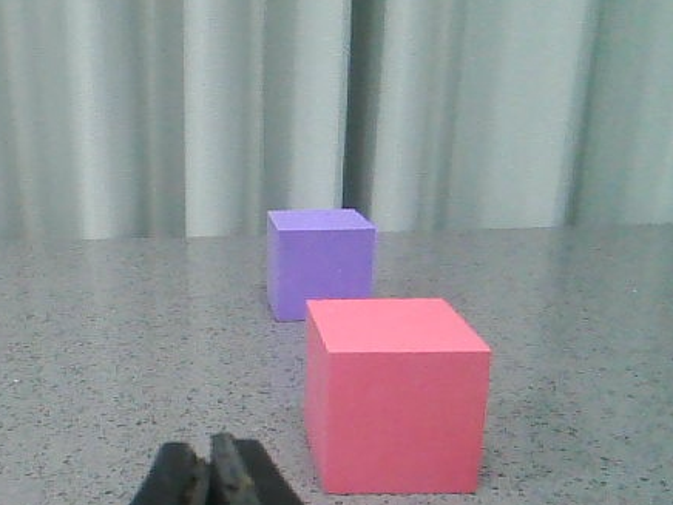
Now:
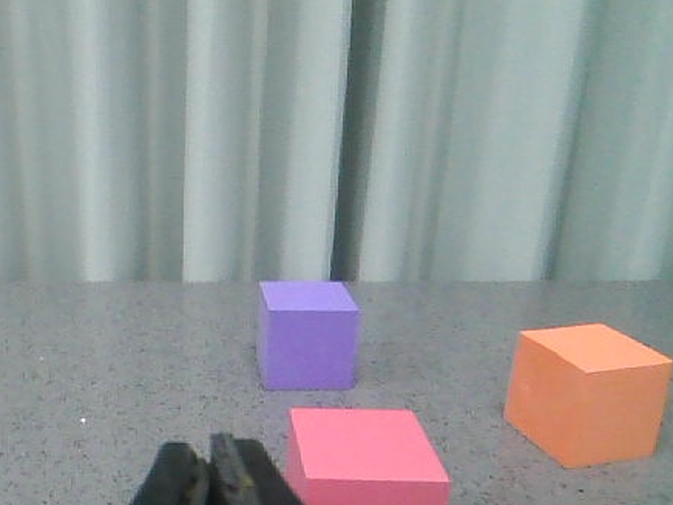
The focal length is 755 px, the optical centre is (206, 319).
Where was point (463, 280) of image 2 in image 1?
[481, 229]
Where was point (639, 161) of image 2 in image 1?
[661, 96]
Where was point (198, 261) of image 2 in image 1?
[202, 216]
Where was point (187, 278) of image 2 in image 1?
[191, 232]
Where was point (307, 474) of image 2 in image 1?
[330, 349]
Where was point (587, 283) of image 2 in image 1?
[612, 227]
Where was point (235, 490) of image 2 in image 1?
on the gripper
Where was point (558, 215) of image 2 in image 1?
[578, 157]
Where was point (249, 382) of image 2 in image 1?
[260, 315]
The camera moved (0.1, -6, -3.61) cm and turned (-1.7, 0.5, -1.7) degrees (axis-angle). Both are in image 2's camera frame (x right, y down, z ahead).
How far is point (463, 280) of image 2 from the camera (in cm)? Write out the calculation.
Same point in image 1: (481, 229)
Lens distortion: small
With the camera's turn undone = (481, 229) rotated by (1.7, -0.5, 1.7) degrees = (477, 215)
Parallax in y = 215 - 280 = -65 px
Pixels from centre = 215 - 319 = -104 px
Depth = (focal length * move down - pixels from centre * move ahead) / parallax = (755 * (-6) - (-104) * (-3.61)) / (-65) = (-4530 - 375.44) / (-65) = -4905.44 / (-65) = 75.5 cm
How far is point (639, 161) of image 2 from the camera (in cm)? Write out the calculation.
Same point in image 1: (661, 96)
Lens distortion: small
With the camera's turn undone = (661, 96) rotated by (1.7, -0.5, 1.7) degrees = (663, 86)
Parallax in y = 86 - 161 = -75 px
Pixels from centre = 86 - 319 = -233 px
Depth = (focal length * move down - pixels from centre * move ahead) / parallax = (755 * (-6) - (-233) * (-3.61)) / (-75) = (-4530 - 841.13) / (-75) = -5371.13 / (-75) = 71.6 cm
